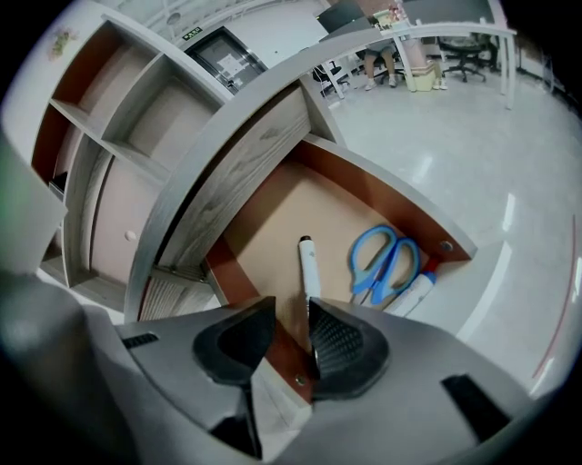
> Say the depth of the point at (370, 226). (Unit: centimetres) Answer in JSON.
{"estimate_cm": 12.1}
> distance camera the point at (240, 316)
(Unit: centimetres) Answer in JSON.
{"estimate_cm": 6.5}
> How far back from the lens is the point at (349, 108)? (Unit: centimetres) Answer in JSON.
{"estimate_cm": 133.8}
> depth check: the point at (184, 129) beyond the point at (351, 130)? Answer in JSON.
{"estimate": false}
> Check the photo: how much farther is the point at (402, 128) than the point at (325, 209)? (Unit: centimetres) Answer in JSON.
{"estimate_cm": 62.0}
